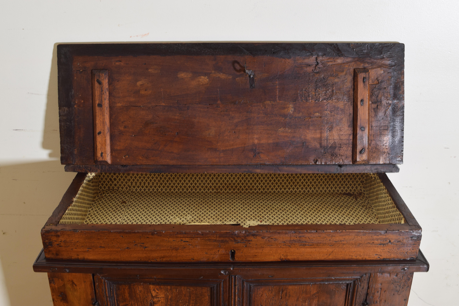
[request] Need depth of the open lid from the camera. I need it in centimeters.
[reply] 73.5
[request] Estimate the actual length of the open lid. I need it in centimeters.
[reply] 77.5
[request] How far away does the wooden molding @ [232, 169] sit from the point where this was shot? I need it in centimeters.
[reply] 74.4
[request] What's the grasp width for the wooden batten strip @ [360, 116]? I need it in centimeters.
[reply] 3.1
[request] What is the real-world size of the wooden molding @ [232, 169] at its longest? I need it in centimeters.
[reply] 76.4
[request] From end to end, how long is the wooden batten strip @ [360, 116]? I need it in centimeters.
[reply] 21.2
